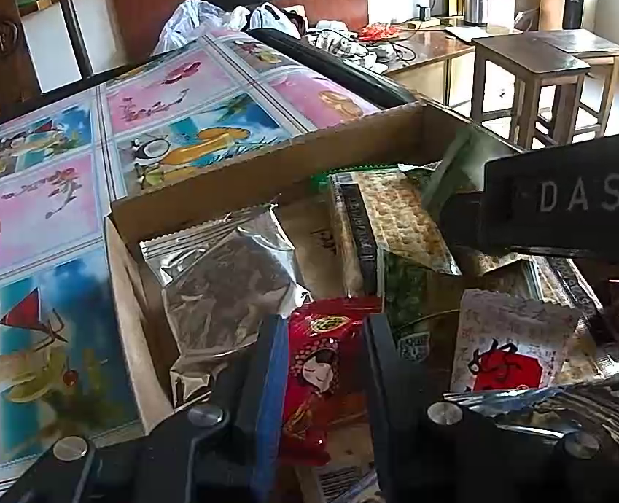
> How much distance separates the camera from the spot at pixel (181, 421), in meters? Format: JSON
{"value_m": 0.080}
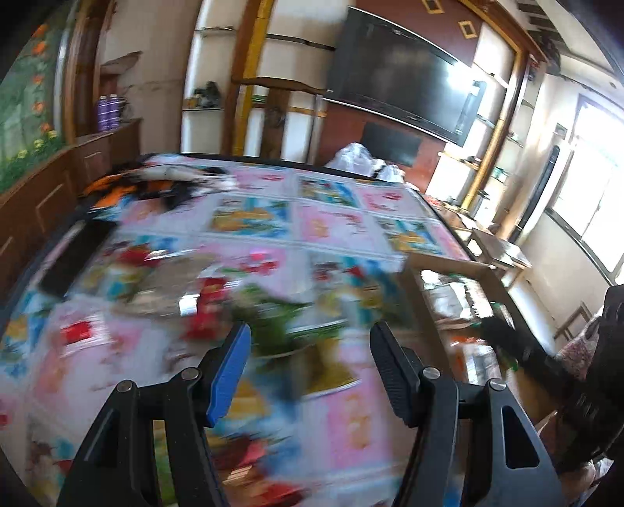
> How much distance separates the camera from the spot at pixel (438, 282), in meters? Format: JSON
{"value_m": 0.301}
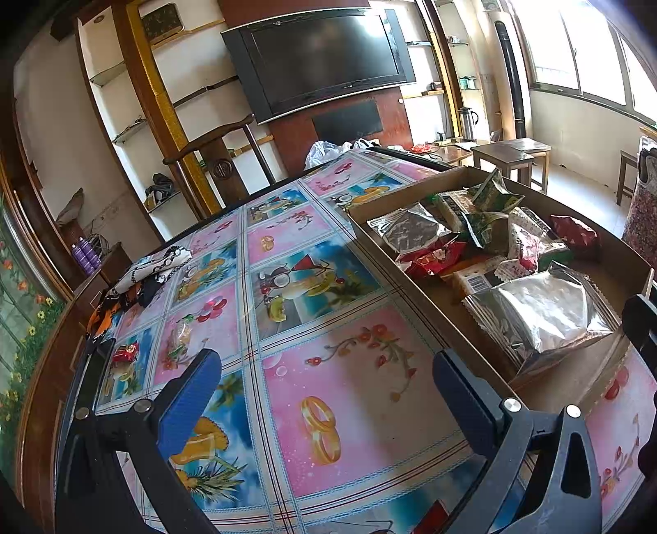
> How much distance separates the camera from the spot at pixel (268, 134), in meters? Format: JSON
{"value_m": 1.406}
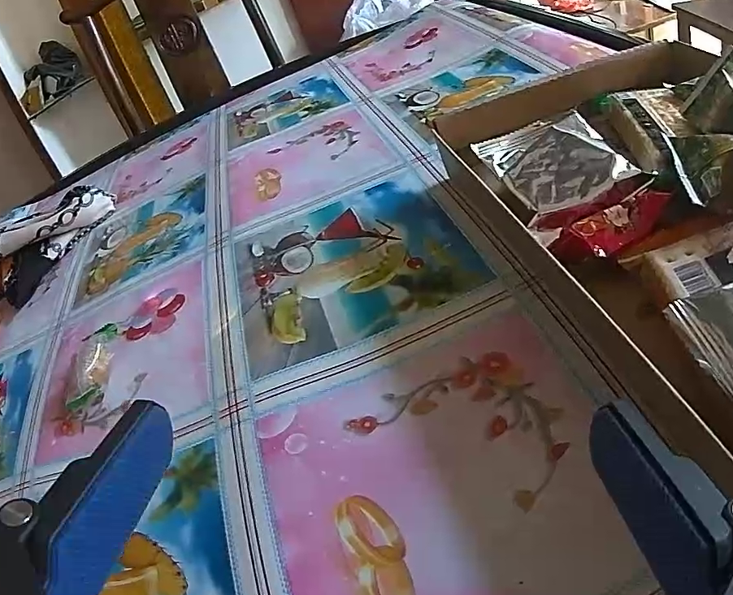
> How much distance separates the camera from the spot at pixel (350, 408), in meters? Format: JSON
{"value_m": 0.207}
